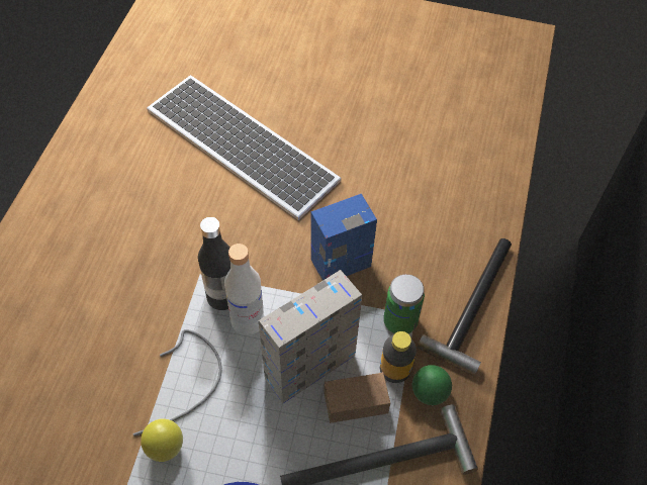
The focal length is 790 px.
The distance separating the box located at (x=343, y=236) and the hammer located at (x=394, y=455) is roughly 0.37 m.
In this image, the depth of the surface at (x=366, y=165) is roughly 1.62 m.
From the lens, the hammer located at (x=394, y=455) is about 1.26 m away.
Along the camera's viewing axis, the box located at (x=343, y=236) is 1.35 m out.
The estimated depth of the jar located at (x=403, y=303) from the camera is 1.31 m.
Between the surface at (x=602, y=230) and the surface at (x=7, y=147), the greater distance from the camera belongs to the surface at (x=7, y=147).
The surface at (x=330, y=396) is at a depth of 1.29 m.
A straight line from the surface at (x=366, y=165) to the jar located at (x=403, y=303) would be 0.41 m long.
